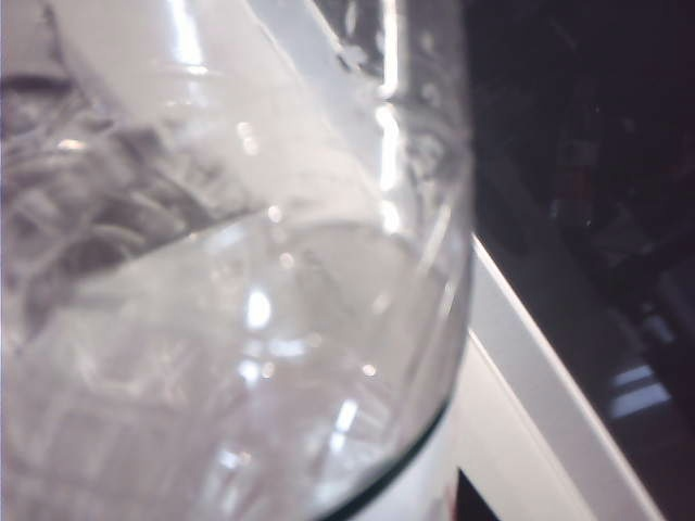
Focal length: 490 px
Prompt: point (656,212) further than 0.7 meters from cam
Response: No.

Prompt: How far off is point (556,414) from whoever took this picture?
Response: 0.456 meters.

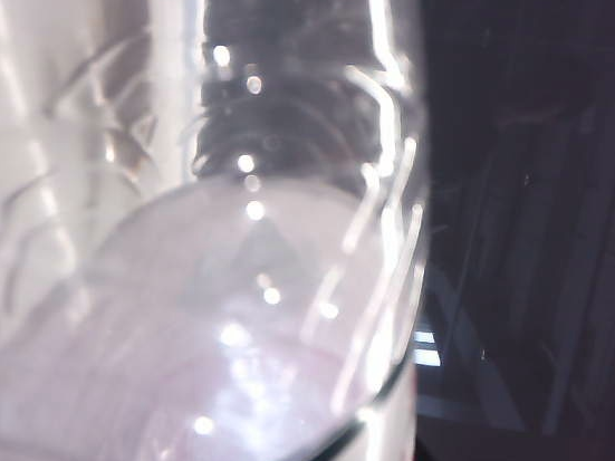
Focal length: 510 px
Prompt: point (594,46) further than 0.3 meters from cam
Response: Yes.

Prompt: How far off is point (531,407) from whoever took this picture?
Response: 0.459 meters.

